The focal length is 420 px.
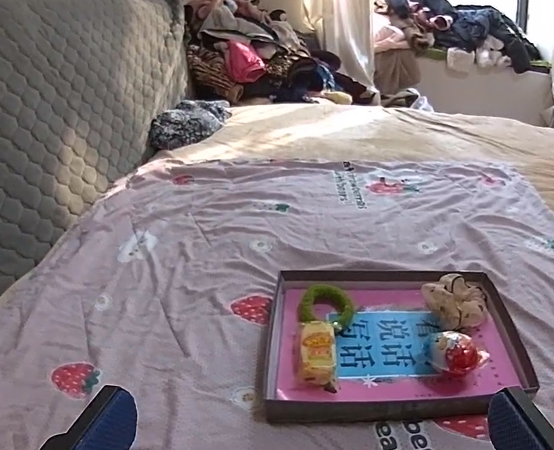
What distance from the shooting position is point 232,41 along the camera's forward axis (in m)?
1.85

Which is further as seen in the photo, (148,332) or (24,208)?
(24,208)

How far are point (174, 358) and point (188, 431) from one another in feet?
0.37

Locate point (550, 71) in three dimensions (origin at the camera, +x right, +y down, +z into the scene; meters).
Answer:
(1.985, -1.209, 2.508)

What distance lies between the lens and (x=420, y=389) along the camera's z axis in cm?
42.4

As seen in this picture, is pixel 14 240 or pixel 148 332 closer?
pixel 148 332

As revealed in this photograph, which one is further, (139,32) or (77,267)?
(139,32)

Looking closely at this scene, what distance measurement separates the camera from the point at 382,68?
8.514 ft

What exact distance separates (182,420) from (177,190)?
0.59 m

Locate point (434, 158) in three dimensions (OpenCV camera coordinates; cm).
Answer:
(44.0, -19.7, 113.0)

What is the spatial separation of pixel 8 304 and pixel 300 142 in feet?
3.03

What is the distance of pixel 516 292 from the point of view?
557 mm

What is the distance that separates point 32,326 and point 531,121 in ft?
10.69

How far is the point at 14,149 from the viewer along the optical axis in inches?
27.68

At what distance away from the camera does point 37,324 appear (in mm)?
526

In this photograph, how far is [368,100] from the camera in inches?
89.08

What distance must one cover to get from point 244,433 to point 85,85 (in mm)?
946

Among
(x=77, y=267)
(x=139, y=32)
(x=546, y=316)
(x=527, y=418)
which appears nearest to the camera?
(x=527, y=418)

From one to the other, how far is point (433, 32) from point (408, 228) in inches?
98.08

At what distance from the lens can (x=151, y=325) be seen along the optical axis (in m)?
0.54

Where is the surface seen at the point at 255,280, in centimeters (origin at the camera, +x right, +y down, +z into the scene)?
(-3.2, 8.1, 62.1)

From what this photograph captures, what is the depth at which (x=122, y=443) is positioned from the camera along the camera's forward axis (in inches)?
3.87

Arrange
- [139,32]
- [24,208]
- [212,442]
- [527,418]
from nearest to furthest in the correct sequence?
1. [527,418]
2. [212,442]
3. [24,208]
4. [139,32]
